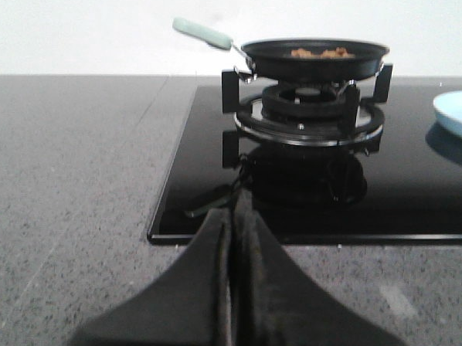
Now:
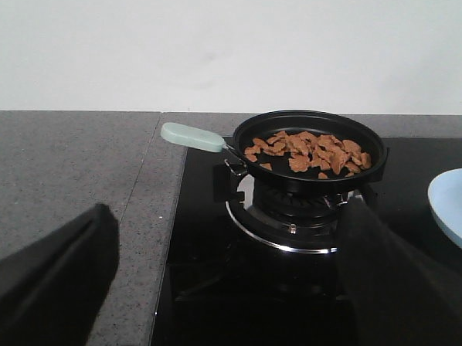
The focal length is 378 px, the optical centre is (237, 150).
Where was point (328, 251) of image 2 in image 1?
[337, 144]
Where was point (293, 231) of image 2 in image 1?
[302, 127]
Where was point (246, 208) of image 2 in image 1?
[254, 117]
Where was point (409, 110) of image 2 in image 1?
[410, 70]
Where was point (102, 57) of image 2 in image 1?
[113, 19]
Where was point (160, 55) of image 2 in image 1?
[169, 16]
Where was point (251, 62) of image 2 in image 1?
[256, 23]
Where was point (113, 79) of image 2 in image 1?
[123, 41]
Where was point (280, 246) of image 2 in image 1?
[289, 140]
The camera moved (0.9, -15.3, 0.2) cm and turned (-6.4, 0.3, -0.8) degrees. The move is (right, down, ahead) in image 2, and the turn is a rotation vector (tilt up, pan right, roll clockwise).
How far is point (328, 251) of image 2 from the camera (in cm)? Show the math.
In image 1: (337, 144)
Lens distortion: small
Without the rotation = (337, 144) rotated by (6.4, -0.3, 0.8) degrees = (336, 103)
Shift in y = 103 − 251 = -148 px
Pixels from centre = 103 − 150 = -47 px
Depth = (focal length × move down − pixels from centre × move ahead) / shift = (378 × (-15.3) − (-47) × 0.2) / (-148) = (-5783.4 − (-9.4)) / (-148) = -5774 / (-148) = 39.0 cm
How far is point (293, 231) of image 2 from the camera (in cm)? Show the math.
In image 1: (302, 127)
Lens distortion: small
Without the rotation = (302, 127) rotated by (6.4, -0.3, 0.8) degrees = (301, 85)
Shift in y = 85 − 231 = -146 px
Pixels from centre = 85 − 150 = -65 px
Depth = (focal length × move down − pixels from centre × move ahead) / shift = (378 × (-15.3) − (-65) × 0.2) / (-146) = (-5783.4 − (-13)) / (-146) = -5770.4 / (-146) = 39.5 cm
